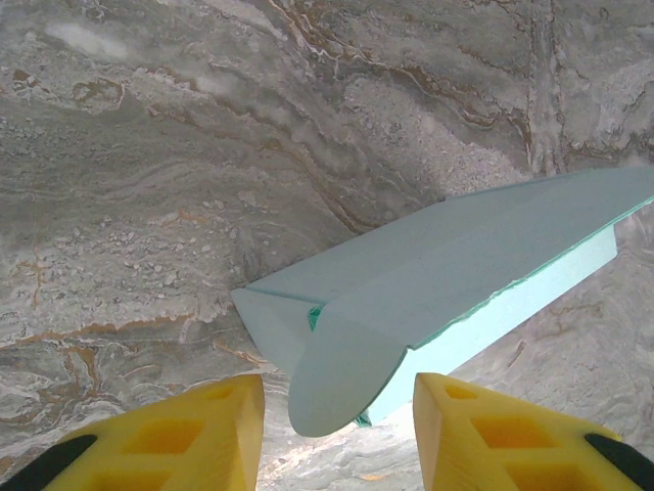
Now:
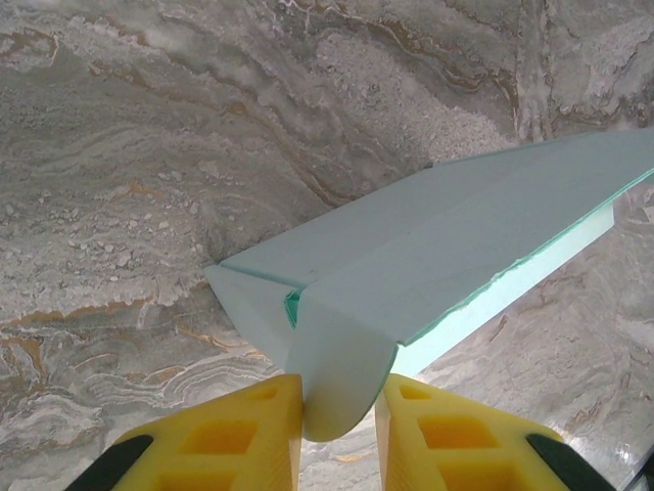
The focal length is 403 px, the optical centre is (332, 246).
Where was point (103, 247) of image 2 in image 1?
[153, 267]
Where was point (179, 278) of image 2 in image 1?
[218, 297]
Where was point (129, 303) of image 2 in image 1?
[173, 318]
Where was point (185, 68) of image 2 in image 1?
[229, 109]
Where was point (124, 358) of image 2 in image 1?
[166, 370]
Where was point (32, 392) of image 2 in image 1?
[86, 397]
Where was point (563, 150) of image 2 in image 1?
[571, 184]
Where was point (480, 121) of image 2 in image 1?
[495, 155]
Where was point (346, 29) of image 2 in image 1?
[371, 74]
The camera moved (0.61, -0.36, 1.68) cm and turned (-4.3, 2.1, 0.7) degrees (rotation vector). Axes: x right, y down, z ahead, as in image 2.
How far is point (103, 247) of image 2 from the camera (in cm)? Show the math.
Match in image 1: (153, 267)
Lens distortion: small
Corrected for the turn = (153, 267) rotated by (4.3, -2.1, -0.7) degrees = (135, 239)
Shift in x = 135 - 103 = 32 px
Pixels from centre = 135 - 332 = -197 px
Depth = (focal length × move right - pixels from centre × move ahead) / shift = (403 × 0.61 - (-197) × 1.68) / 32 = (245.83 - (-330.96)) / 32 = 576.79 / 32 = 18.0 cm
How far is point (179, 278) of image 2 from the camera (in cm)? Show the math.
Match in image 1: (218, 297)
Lens distortion: small
Corrected for the turn = (218, 297) rotated by (4.3, -2.1, -0.7) degrees = (203, 268)
Shift in x = 203 - 179 = 24 px
Pixels from centre = 203 - 332 = -129 px
Depth = (focal length × move right - pixels from centre × move ahead) / shift = (403 × 0.61 - (-129) × 1.68) / 24 = (245.83 - (-216.72)) / 24 = 462.55 / 24 = 19.3 cm
